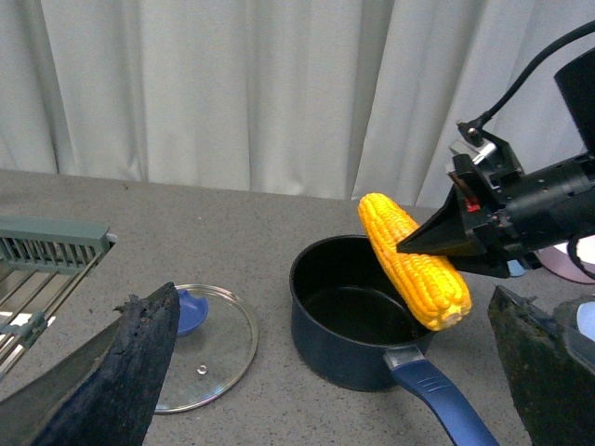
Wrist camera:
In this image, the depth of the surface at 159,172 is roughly 73.0 centimeters.
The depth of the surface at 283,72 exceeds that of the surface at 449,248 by 32.5 centimeters.
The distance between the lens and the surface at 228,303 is 47.4 centimeters.
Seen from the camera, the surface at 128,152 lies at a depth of 71.9 centimeters.
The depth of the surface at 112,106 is 65.9 centimeters.
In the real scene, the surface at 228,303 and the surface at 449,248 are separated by 29.1 centimeters, point to point.
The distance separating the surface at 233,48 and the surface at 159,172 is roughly 28.3 centimeters.
